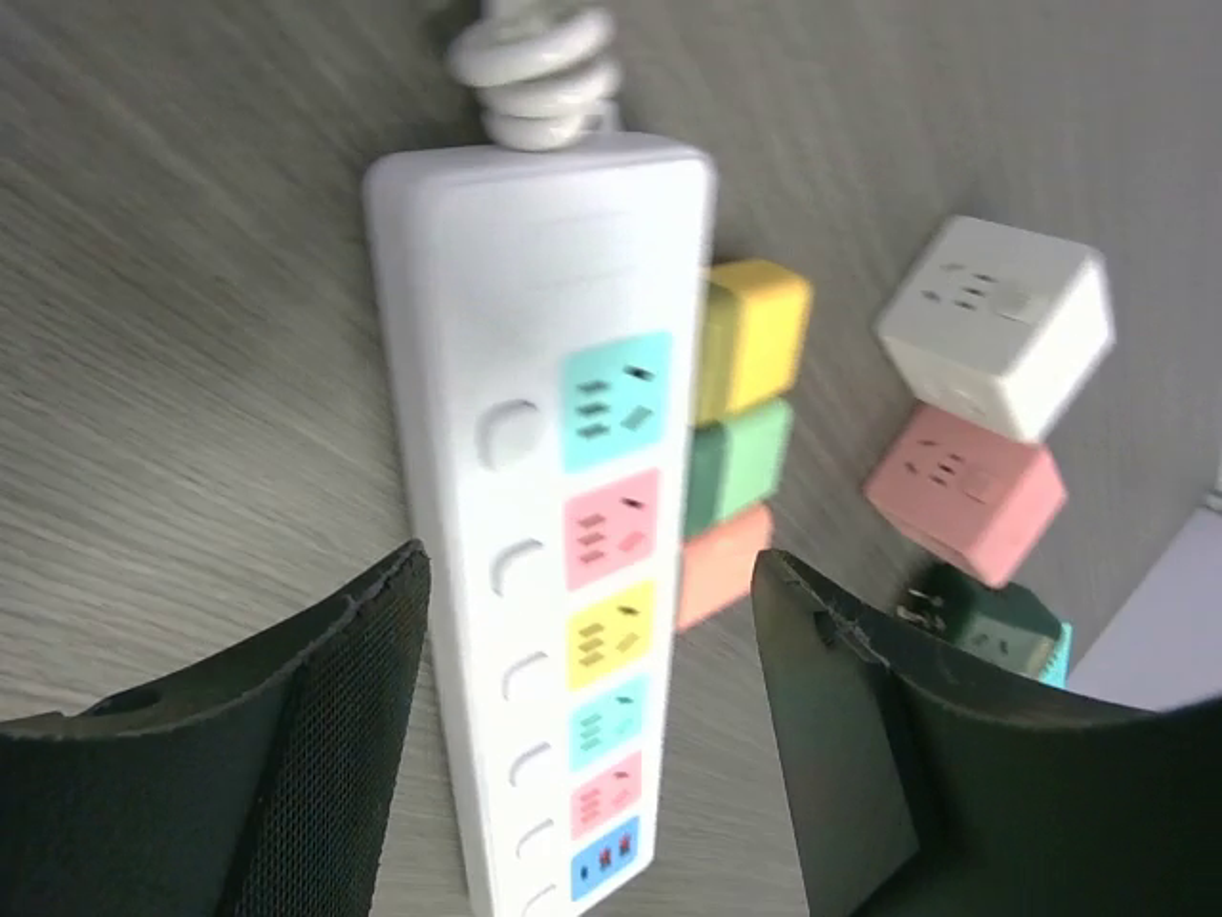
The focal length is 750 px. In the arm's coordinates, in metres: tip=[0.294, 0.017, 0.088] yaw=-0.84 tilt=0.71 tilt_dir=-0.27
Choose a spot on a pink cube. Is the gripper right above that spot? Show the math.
Pink cube: pixel (965, 490)
Spot straight below the gripper: (490, 467)
Offset right in the picture ≈ 0.220 m
Offset up in the picture ≈ -0.081 m
Picture right, in the arm's axes = (cos(yaw), sin(yaw)) = (cos(-0.84), sin(-0.84)) = (0.667, -0.745)
Picture up, in the arm's axes = (-sin(yaw), cos(yaw)) = (0.745, 0.667)
Move = offset right × picture right + offset up × picture up = 0.220 × (0.667, -0.745) + (-0.081) × (0.745, 0.667) = (0.086, -0.218) m
New position = tip + move = (0.294, 0.017) + (0.086, -0.218) = (0.380, -0.201) m
Distance to move = √(0.086² + (-0.218)²) = 0.234 m
Lined up (within 0.02 m)? 0.234 ≥ 0.02, so no
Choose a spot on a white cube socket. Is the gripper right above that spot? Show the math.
White cube socket: pixel (993, 321)
Spot straight below the gripper: (490, 467)
Offset right in the picture ≈ 0.199 m
Offset up in the picture ≈ 0.000 m
Picture right, in the arm's axes = (cos(yaw), sin(yaw)) = (cos(-0.84), sin(-0.84)) = (0.667, -0.745)
Picture up, in the arm's axes = (-sin(yaw), cos(yaw)) = (0.745, 0.667)
Move = offset right × picture right + offset up × picture up = 0.199 × (0.667, -0.745) + 0.000 × (0.745, 0.667) = (0.133, -0.148) m
New position = tip + move = (0.294, 0.017) + (0.133, -0.148) = (0.427, -0.131) m
Distance to move = √(0.133² + (-0.148)²) = 0.199 m
Lined up (within 0.02 m)? 0.199 ≥ 0.02, so no
